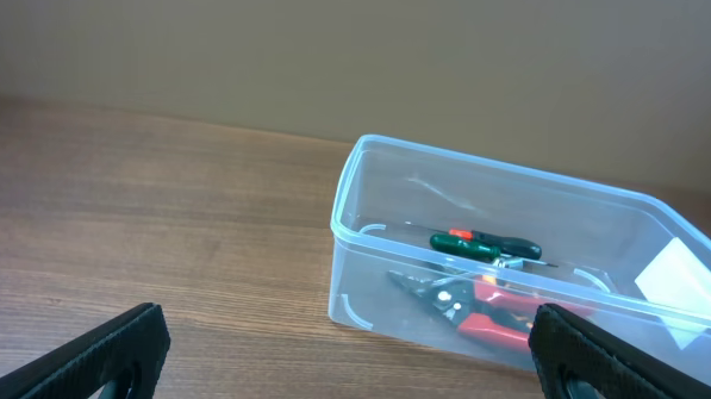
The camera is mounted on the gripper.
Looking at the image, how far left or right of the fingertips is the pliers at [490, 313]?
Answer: 4.1 in right to line up with the pliers at [490, 313].
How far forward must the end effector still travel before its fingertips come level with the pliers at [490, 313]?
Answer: Roughly 5.8 in.
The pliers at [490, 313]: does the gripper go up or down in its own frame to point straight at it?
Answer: In the gripper frame, pointing straight at the pliers at [490, 313] requires the gripper to move down.
